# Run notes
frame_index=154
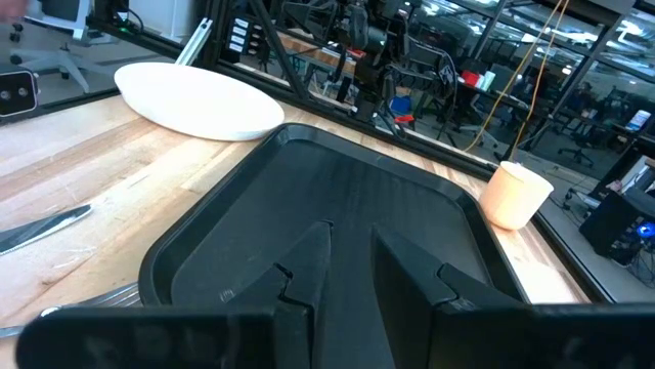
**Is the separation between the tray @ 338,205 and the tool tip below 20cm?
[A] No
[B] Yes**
A

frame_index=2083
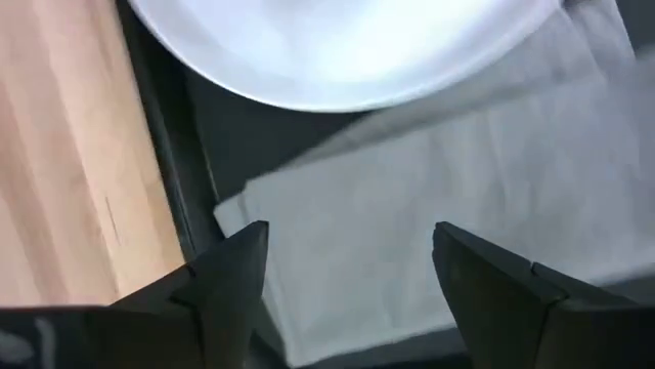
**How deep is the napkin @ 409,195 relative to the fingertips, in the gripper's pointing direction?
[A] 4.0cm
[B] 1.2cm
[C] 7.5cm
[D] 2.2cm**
C

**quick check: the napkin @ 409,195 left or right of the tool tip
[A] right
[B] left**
A

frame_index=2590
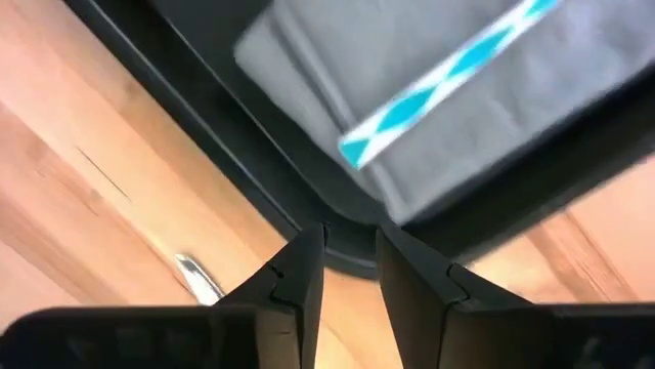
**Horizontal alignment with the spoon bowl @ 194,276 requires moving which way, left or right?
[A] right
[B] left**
B

